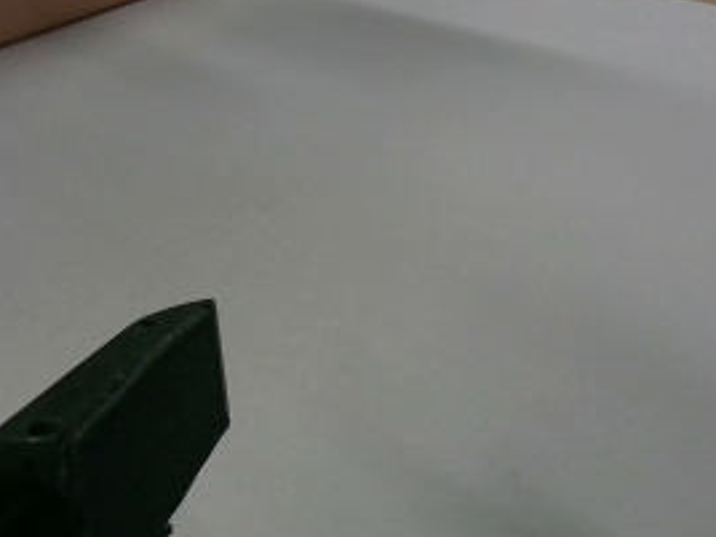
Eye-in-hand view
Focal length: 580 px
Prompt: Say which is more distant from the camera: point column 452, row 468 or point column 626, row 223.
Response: point column 626, row 223

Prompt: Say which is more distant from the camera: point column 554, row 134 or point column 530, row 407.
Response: point column 554, row 134

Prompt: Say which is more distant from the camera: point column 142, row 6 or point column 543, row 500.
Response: point column 142, row 6

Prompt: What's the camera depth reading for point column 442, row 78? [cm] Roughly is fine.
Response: 30 cm

